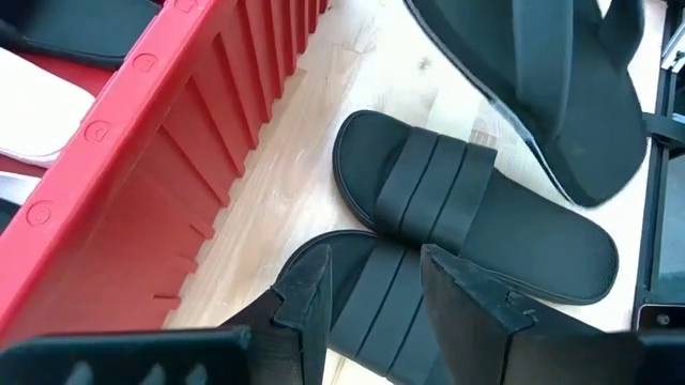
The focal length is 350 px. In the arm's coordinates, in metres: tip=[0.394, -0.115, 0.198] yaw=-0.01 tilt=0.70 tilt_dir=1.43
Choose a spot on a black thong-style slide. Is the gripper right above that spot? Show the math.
Black thong-style slide: at (84, 31)
Where the gripper would land: (332, 297)
Offset right in the picture ≈ -0.243 m
Offset up in the picture ≈ 0.238 m
Picture right, in the arm's axes = (cos(yaw), sin(yaw)) = (cos(-0.01), sin(-0.01)) = (1.000, -0.010)
Picture up, in the arm's axes = (-sin(yaw), cos(yaw)) = (0.010, 1.000)
Move = offset right * picture right + offset up * picture up = -0.243 * (1.000, -0.010) + 0.238 * (0.010, 1.000) = (-0.241, 0.240) m
New position = tip + move = (0.394, -0.115) + (-0.241, 0.240) = (0.153, 0.125) m
Length of the move = sqrt((-0.241)^2 + 0.240^2) = 0.340 m
Lined up (within 0.02 m)? 0.340 >= 0.02, so no
